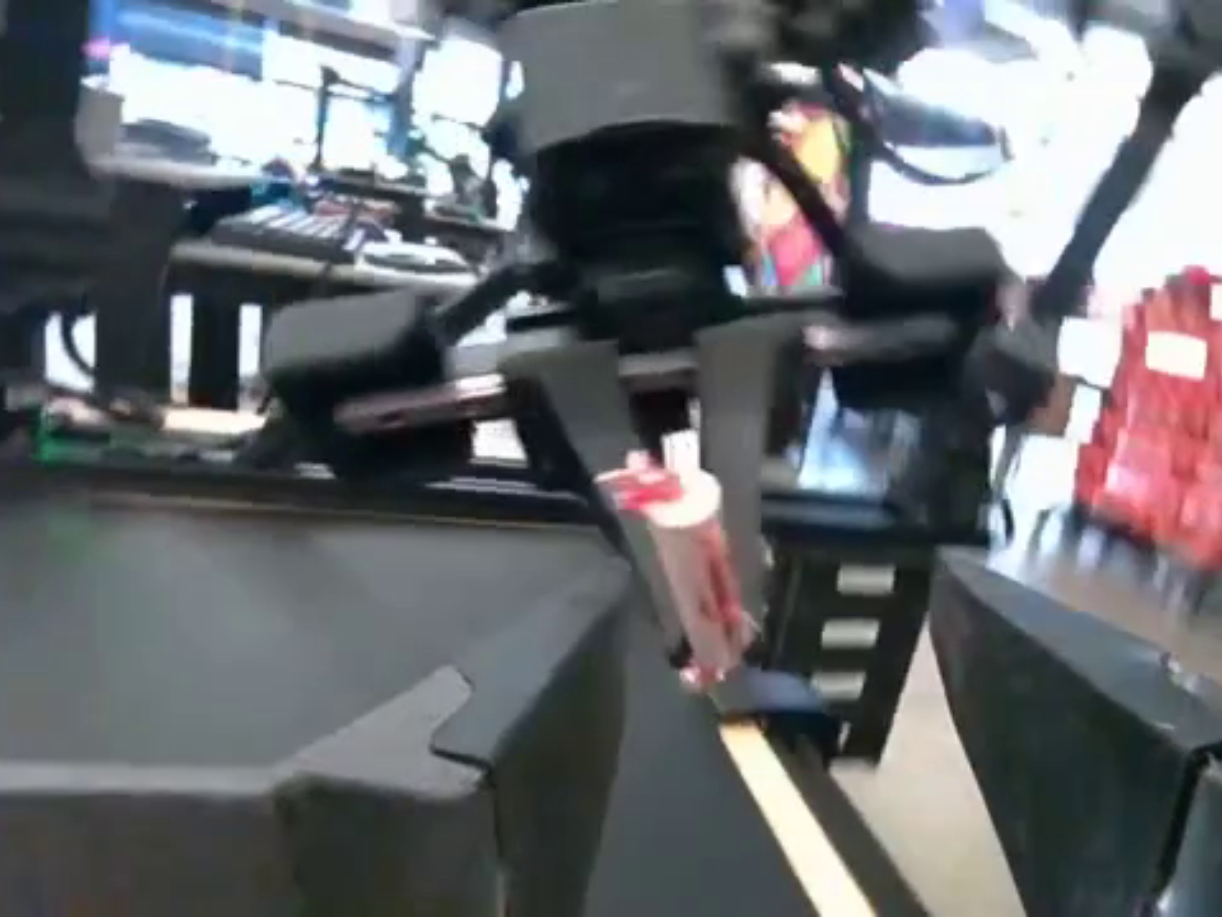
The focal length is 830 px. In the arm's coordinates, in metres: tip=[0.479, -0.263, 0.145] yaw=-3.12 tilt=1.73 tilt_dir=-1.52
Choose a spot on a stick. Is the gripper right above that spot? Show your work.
Stick: pixel (691, 574)
Where the gripper would land: below the image
Error right in the image ≈ -0.012 m
Error up in the image ≈ 0.055 m
Image right, in the arm's axes = (cos(yaw), sin(yaw)) = (cos(-3.12), sin(-3.12)) = (-1.000, -0.022)
Image up, in the arm's axes = (-sin(yaw), cos(yaw)) = (0.022, -1.000)
Move = error right * image right + error up * image up = -0.012 * (-1.000, -0.022) + 0.055 * (0.022, -1.000) = (0.013, -0.055) m
New position = tip + move = (0.479, -0.263) + (0.013, -0.055) = (0.492, -0.318) m
Length of the move = sqrt(0.013^2 + (-0.055)^2) = 0.057 m
Lined up (within 0.02 m)? 0.057 >= 0.02, so no
